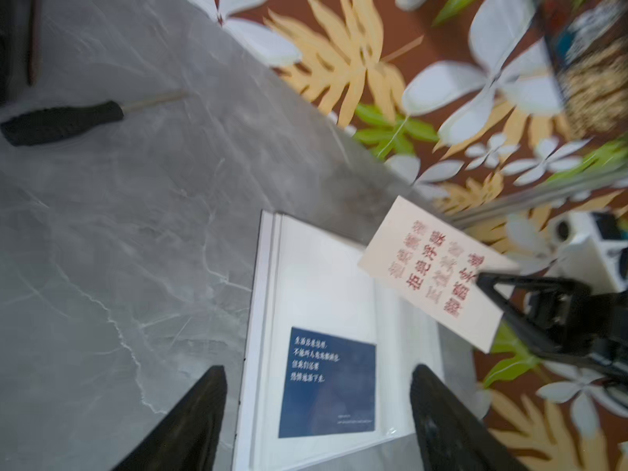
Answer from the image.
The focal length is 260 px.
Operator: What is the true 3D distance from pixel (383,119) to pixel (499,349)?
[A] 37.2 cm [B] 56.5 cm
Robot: B
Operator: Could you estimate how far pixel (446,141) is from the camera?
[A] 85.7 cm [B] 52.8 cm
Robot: B
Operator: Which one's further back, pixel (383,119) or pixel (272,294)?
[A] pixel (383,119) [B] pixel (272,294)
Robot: A
